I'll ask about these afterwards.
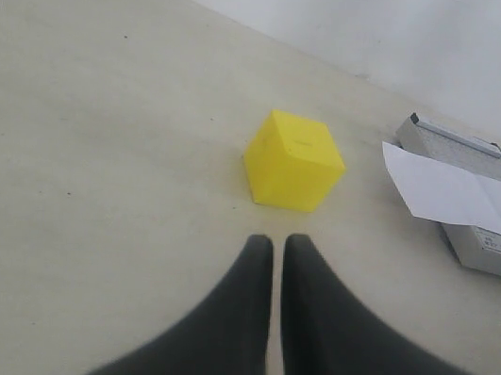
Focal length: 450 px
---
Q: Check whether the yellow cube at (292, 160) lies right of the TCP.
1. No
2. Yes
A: 2
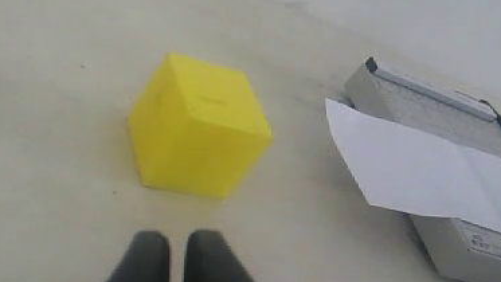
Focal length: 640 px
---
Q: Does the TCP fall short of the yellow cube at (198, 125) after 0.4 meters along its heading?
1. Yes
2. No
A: 2
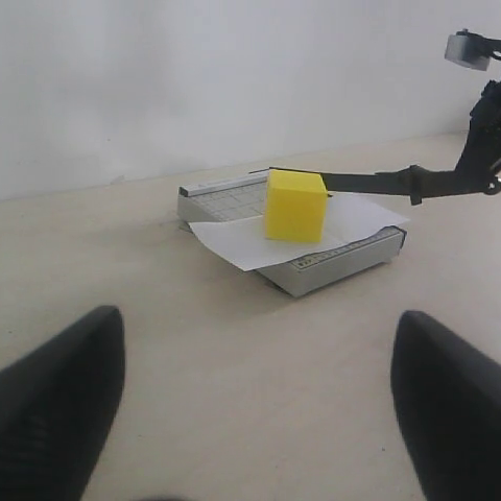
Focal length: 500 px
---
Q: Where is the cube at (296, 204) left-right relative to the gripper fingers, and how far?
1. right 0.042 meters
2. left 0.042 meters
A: 1
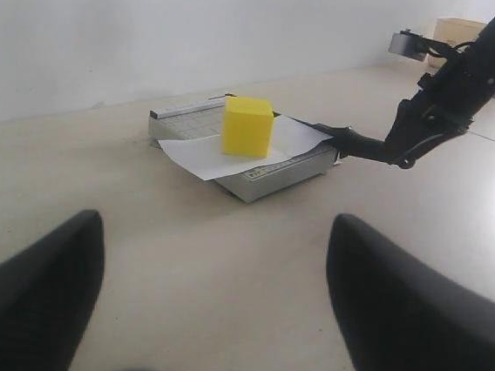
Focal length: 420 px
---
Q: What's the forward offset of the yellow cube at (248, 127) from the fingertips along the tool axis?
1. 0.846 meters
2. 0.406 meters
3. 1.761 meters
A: 2
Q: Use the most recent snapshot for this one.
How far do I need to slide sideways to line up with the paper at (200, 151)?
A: Left 0.019 meters
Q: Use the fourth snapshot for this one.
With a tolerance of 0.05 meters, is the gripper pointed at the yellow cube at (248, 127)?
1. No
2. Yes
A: 1
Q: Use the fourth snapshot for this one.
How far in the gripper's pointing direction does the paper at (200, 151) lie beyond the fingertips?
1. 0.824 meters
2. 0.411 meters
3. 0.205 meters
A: 2
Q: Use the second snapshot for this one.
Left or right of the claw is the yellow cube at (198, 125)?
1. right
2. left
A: 1
